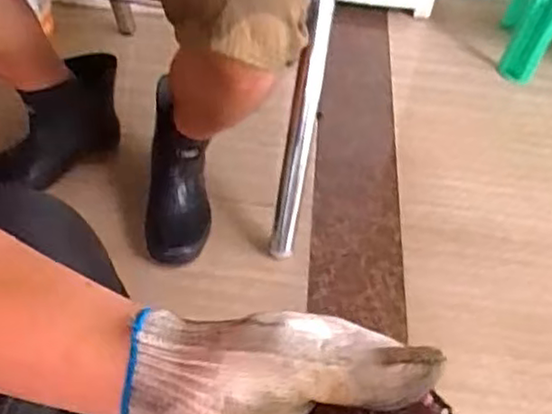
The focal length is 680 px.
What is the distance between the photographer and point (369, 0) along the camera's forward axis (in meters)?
1.686

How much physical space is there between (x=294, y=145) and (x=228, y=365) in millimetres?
851

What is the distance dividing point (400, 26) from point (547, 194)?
2.054 feet

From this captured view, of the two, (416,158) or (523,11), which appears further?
(523,11)

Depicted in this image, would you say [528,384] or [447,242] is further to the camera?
[447,242]

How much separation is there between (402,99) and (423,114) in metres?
0.054

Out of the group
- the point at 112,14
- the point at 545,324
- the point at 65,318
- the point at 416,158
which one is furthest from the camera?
the point at 112,14

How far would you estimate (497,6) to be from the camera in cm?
179.7

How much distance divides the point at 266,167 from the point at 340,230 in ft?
0.563

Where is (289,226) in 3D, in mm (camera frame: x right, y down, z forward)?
(21, 33, 1129)

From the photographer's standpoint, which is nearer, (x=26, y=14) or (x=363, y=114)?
(x=26, y=14)

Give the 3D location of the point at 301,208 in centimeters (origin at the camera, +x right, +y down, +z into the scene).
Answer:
(4.0, 0.4, 112.3)

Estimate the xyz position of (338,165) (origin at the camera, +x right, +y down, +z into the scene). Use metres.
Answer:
(0.115, -0.075, 1.288)

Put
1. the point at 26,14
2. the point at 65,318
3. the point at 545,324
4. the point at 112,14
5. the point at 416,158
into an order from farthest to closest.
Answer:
the point at 112,14 → the point at 416,158 → the point at 545,324 → the point at 26,14 → the point at 65,318

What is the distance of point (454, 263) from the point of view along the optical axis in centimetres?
111.7

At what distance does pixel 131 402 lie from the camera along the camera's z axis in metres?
0.301

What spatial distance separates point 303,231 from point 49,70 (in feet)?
1.522

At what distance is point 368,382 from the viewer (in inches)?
10.60

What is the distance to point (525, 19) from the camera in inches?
61.82

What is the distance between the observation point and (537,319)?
1.062 m

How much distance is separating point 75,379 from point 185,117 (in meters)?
0.686

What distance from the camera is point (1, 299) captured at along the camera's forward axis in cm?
31.0

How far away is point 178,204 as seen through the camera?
1.088 metres
